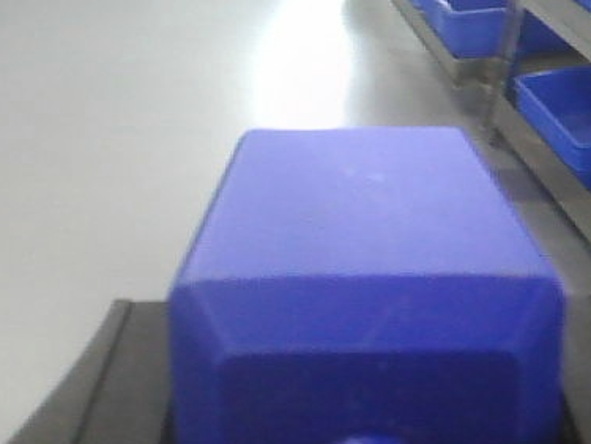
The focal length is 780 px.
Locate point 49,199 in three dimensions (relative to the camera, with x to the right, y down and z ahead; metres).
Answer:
(-0.593, -0.060, 1.963)

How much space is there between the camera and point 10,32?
9.035 feet

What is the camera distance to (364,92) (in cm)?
262.8

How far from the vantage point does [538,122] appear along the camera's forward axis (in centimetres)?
206.9

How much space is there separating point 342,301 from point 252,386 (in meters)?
0.011

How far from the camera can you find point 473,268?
79 millimetres

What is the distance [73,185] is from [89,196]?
2.52 inches

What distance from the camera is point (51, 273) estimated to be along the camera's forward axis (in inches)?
68.78

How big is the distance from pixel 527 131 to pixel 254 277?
2.198 meters

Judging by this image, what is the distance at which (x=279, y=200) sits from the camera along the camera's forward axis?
9.3 centimetres

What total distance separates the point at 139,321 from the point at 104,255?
1.751 meters

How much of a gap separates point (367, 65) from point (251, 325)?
281.7 centimetres

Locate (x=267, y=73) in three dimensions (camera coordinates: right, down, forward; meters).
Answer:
(-0.100, -0.517, 2.689)

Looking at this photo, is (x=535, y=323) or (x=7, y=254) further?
(x=7, y=254)

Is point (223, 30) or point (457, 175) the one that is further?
point (223, 30)

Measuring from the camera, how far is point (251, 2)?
325.0cm

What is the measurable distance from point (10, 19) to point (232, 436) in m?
3.040

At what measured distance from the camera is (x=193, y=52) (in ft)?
9.078

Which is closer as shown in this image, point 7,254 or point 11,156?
point 7,254

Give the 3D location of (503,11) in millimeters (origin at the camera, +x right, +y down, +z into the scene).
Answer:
(641, -649, 2323)

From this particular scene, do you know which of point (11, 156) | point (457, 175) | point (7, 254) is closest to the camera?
point (457, 175)

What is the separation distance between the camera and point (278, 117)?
7.924 ft

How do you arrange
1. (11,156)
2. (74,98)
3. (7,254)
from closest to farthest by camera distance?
(7,254) → (11,156) → (74,98)
